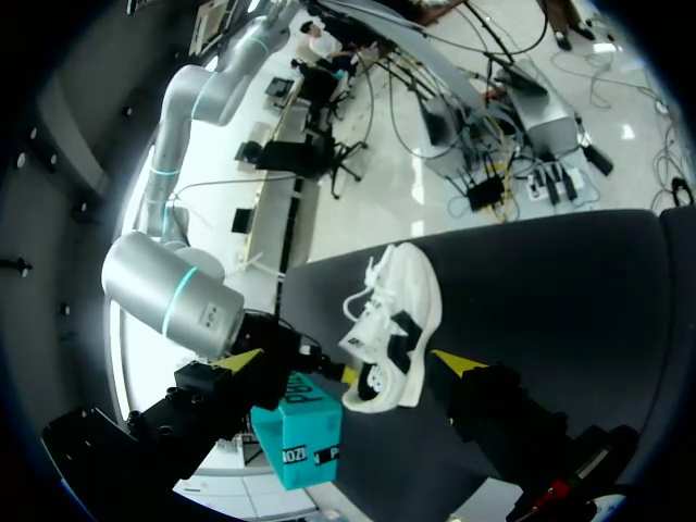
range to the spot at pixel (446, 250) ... 0.354 m
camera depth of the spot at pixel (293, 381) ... 0.629 m
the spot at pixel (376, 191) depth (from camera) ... 1.818 m
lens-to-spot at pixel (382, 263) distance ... 0.370 m
